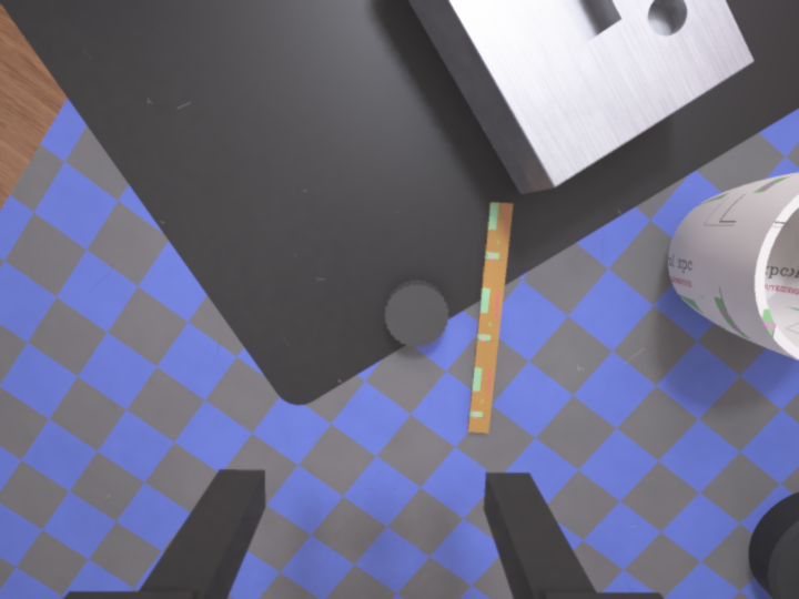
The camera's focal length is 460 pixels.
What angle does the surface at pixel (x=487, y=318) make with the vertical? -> about 90°
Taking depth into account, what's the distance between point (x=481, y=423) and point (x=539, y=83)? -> about 0.198 m
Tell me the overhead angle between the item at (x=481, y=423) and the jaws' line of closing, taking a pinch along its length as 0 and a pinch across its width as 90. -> about 88°
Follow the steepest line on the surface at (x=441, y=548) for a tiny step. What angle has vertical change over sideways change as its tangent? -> about 0°
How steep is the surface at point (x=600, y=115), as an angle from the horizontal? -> about 0°
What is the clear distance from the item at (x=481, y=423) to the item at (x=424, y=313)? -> about 0.021 m
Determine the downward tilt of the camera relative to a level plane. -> about 80°
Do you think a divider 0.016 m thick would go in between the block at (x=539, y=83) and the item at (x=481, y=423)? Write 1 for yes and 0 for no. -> 0
